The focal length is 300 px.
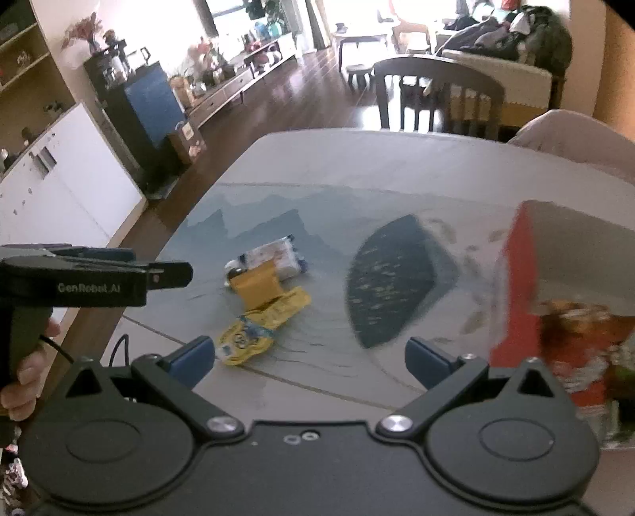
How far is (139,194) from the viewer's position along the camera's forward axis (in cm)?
184.2

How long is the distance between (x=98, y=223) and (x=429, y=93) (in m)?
2.36

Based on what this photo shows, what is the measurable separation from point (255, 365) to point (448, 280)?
0.760 ft

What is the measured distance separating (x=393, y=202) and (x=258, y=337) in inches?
10.02

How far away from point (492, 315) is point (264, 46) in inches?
149.77

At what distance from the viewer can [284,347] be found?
1.000ft

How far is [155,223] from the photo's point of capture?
70.19 inches

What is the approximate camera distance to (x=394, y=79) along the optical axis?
2.56 meters

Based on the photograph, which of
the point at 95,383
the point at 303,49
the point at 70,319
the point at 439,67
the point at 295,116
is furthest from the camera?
the point at 303,49

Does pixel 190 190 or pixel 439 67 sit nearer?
pixel 439 67

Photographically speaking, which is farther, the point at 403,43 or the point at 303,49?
the point at 303,49

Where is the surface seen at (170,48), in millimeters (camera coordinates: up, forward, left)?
(2107, 1956, 1353)

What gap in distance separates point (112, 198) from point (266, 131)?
134.4 cm

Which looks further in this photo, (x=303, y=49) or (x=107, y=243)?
(x=303, y=49)

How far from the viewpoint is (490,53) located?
1175 millimetres

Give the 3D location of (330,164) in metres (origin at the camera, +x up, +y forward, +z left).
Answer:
(0.178, 0.475, -0.031)

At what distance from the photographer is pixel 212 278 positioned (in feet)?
1.26

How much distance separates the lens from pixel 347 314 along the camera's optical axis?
0.31m

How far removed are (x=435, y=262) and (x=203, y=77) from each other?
10.148 feet

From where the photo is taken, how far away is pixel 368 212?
0.39m

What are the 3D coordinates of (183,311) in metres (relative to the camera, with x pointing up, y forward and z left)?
(-0.054, 0.362, 0.171)

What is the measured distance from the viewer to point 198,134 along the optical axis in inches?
82.36

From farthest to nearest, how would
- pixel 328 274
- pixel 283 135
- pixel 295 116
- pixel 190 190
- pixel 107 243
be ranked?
pixel 295 116
pixel 190 190
pixel 107 243
pixel 283 135
pixel 328 274
